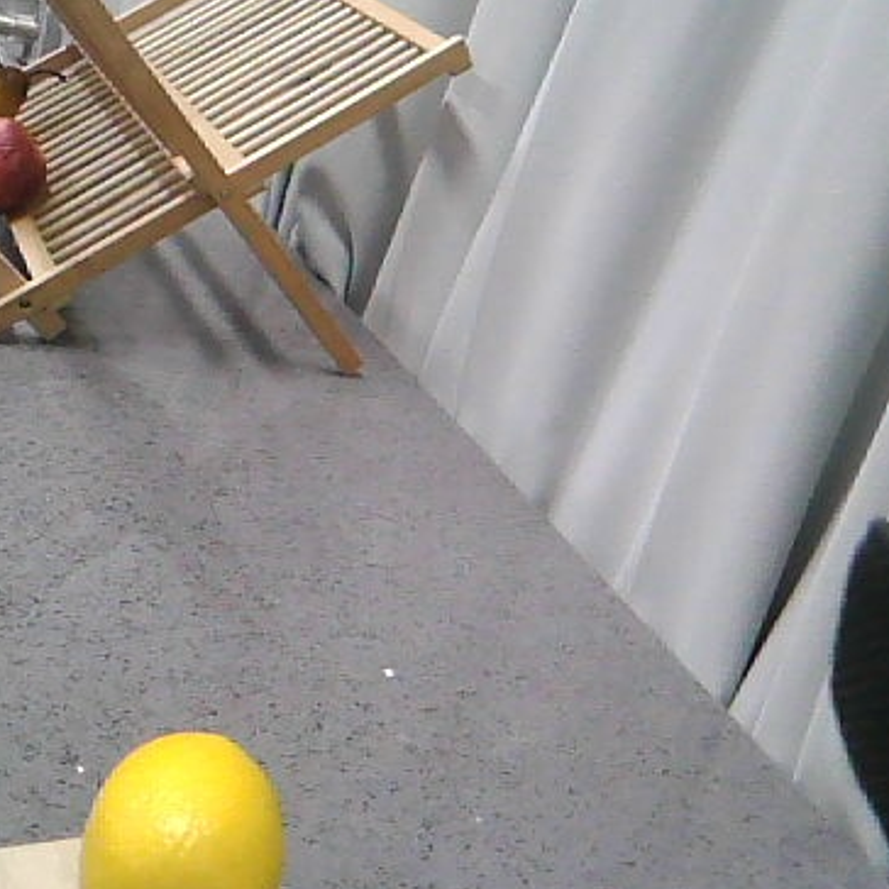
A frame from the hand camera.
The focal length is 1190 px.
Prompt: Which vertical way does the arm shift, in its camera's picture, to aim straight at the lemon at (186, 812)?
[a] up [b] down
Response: [b] down

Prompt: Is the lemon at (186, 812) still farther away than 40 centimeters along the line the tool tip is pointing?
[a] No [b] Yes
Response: [a] No

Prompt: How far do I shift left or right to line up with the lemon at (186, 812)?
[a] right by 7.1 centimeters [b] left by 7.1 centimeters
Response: [b] left by 7.1 centimeters

